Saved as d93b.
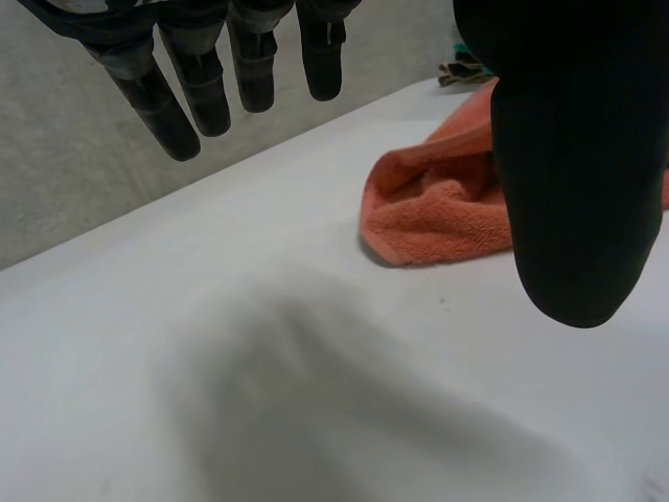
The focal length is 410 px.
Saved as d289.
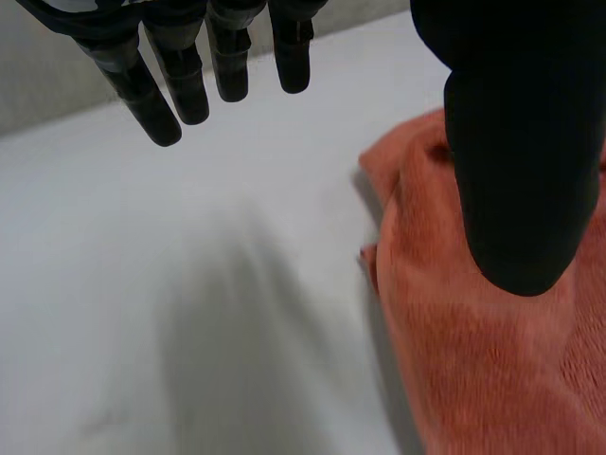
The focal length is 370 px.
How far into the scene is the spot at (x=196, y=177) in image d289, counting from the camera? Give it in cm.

36.2 cm.

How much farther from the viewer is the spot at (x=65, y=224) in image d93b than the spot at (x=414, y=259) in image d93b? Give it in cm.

30.7 cm.

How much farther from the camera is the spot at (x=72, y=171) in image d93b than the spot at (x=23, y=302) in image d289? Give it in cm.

27.4 cm.

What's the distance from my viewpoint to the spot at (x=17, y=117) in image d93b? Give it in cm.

49.8 cm.

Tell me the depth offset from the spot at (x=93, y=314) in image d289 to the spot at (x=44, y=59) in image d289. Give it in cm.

24.7 cm.

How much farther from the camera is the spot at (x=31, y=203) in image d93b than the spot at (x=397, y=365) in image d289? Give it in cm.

33.3 cm.

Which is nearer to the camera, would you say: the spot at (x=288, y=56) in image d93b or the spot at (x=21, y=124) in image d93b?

The spot at (x=21, y=124) in image d93b.

